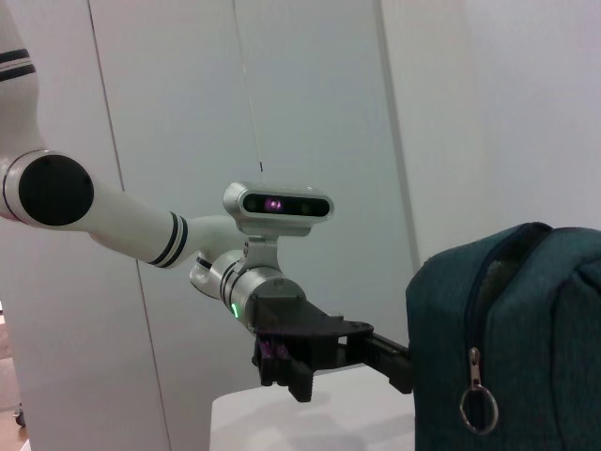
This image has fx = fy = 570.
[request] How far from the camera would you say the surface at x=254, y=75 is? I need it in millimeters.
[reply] The depth of the surface at x=254, y=75 is 1574 millimeters.
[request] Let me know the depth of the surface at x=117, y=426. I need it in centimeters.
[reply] The surface at x=117, y=426 has a depth from the camera of 163.6 centimeters.
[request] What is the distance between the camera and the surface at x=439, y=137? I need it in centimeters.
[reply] In camera coordinates, the surface at x=439, y=137 has a depth of 133.8 centimeters.
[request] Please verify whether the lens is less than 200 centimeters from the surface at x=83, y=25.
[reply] Yes
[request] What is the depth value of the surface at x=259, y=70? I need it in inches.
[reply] The estimated depth of the surface at x=259, y=70 from the camera is 62.0 inches.
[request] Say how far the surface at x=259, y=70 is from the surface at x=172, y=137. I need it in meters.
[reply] The Euclidean distance from the surface at x=259, y=70 to the surface at x=172, y=137 measures 0.304 meters.
